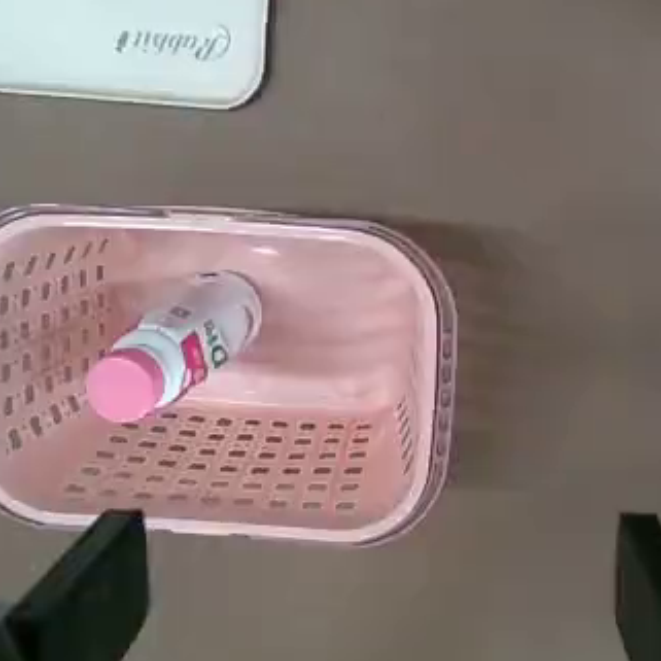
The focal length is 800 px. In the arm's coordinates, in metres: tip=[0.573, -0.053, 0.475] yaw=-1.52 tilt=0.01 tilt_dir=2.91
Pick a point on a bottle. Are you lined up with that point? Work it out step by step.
Bottle: at (174, 349)
Spot straight below the gripper: (426, 279)
Gap right in the picture ≈ -0.147 m
Gap up in the picture ≈ -0.042 m
Picture right, in the arm's axes = (cos(yaw), sin(yaw)) = (cos(-1.52), sin(-1.52)) = (0.051, -0.999)
Picture up, in the arm's axes = (-sin(yaw), cos(yaw)) = (0.999, 0.051)
Move = gap right · picture right + gap up · picture up = -0.147 · (0.051, -0.999) + (-0.042) · (0.999, 0.051) = (-0.049, 0.145) m
New position = tip + move = (0.573, -0.053) + (-0.049, 0.145) = (0.524, 0.092) m
Distance to move = √((-0.049)² + 0.145²) = 0.153 m
Lined up (within 0.02 m)? 0.153 ≥ 0.02, so no
